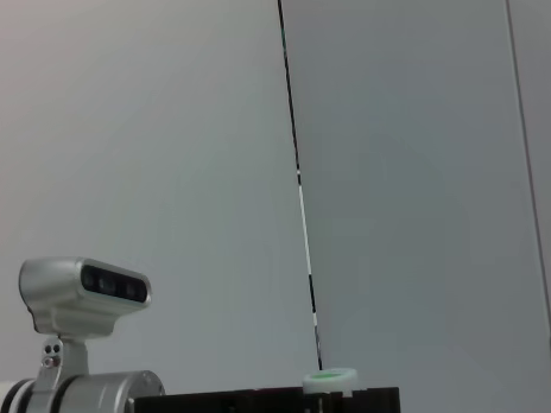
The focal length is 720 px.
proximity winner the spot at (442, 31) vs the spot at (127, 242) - the spot at (442, 31)
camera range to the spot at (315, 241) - 93 cm
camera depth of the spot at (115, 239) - 85 cm
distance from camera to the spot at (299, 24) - 95 cm
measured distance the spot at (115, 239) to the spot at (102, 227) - 2 cm
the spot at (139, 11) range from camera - 91 cm
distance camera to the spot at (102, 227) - 84 cm
